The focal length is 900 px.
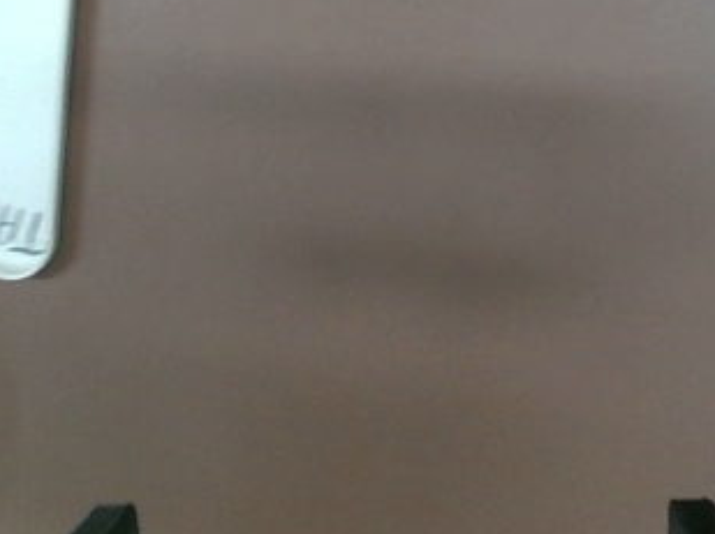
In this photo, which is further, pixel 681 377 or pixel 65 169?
pixel 65 169

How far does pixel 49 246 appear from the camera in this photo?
0.615 metres

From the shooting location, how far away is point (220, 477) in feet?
2.036

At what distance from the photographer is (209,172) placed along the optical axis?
0.567 metres

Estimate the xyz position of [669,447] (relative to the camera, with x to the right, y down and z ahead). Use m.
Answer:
(0.180, 0.104, 0.509)

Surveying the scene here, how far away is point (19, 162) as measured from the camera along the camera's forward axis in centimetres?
60.9

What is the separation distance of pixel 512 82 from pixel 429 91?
4.9 centimetres

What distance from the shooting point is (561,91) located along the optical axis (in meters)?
0.479

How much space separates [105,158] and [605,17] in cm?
32.6

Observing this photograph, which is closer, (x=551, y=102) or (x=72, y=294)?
(x=551, y=102)

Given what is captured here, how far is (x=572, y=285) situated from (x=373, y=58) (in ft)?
0.569

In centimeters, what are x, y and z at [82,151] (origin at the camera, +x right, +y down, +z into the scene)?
(-17.5, -7.6, 59.5)

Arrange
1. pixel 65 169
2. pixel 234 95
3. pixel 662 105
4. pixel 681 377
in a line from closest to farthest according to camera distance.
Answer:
pixel 662 105, pixel 681 377, pixel 234 95, pixel 65 169

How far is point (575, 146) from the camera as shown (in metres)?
0.484

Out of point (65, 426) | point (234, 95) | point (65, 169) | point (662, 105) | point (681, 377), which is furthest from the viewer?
point (65, 426)

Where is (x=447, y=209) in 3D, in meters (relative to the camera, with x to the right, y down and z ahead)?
(0.053, -0.034, 0.519)

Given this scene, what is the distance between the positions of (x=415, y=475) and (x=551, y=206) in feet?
0.631

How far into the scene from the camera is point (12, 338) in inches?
25.67

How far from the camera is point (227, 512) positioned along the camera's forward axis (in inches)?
24.62

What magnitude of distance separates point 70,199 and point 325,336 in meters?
0.192

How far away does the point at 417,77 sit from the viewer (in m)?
0.505

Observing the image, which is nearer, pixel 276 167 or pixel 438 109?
pixel 438 109

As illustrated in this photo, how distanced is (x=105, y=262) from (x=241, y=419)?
0.136 meters
